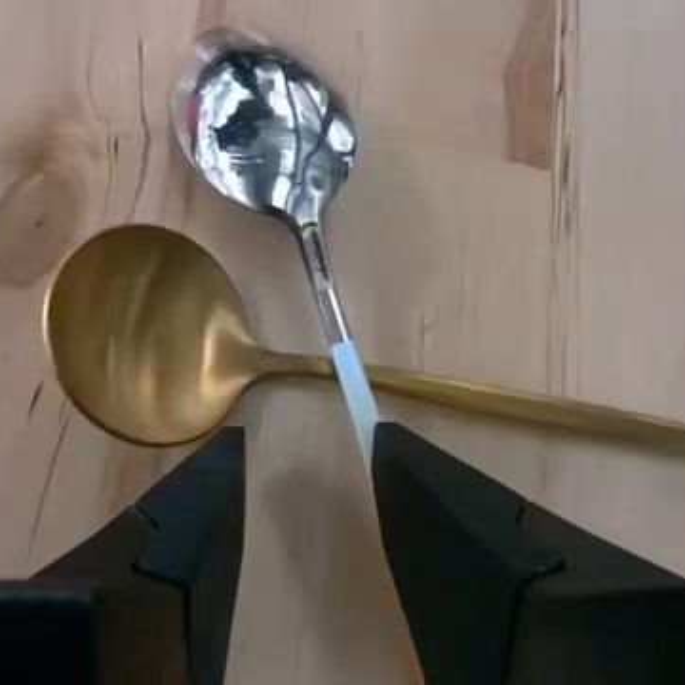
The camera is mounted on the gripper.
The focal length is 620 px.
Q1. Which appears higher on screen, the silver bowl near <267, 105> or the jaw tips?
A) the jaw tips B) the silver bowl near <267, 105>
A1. B) the silver bowl near <267, 105>

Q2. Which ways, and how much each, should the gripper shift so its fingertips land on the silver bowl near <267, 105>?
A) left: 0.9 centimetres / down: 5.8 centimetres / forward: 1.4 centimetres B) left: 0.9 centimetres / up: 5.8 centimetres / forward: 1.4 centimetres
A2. B) left: 0.9 centimetres / up: 5.8 centimetres / forward: 1.4 centimetres

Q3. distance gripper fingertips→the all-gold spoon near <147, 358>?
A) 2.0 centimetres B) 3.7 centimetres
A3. B) 3.7 centimetres

